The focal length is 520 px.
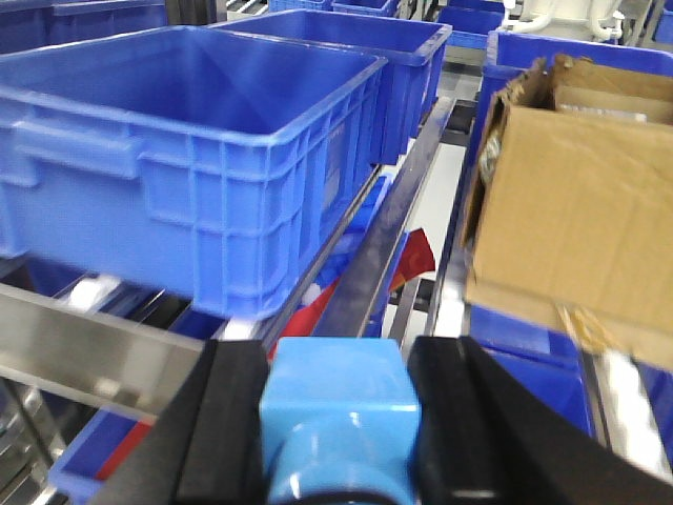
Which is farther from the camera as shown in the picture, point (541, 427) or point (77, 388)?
point (77, 388)

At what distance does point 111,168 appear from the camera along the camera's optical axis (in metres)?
0.399

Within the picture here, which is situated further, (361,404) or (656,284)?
(656,284)

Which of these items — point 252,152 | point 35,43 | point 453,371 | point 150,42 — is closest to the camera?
point 453,371

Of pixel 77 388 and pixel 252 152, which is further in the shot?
pixel 77 388

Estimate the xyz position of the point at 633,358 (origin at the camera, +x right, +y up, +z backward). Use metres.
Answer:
(0.271, -0.111, -0.475)

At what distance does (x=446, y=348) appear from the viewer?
11.1 centimetres

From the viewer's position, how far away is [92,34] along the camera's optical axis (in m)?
0.937

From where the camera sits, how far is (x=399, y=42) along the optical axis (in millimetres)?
1156

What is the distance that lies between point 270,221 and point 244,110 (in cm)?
43.7

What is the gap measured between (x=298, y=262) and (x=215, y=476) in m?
0.423

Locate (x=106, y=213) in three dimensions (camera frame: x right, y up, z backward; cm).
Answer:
(-19.1, 1.8, -45.2)

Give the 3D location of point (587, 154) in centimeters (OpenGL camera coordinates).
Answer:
(19.5, 6.1, -40.3)

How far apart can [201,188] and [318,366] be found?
315mm

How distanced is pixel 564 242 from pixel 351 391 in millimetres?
394

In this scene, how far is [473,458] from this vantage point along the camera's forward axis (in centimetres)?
8.2

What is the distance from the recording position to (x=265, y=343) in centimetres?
43.9

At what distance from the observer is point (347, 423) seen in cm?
9.6

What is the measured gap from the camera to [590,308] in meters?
0.462

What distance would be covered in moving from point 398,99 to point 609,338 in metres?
0.440

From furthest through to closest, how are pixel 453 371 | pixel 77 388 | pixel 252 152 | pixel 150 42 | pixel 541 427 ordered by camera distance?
1. pixel 150 42
2. pixel 77 388
3. pixel 252 152
4. pixel 453 371
5. pixel 541 427

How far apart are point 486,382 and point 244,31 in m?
0.939

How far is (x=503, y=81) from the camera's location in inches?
28.56
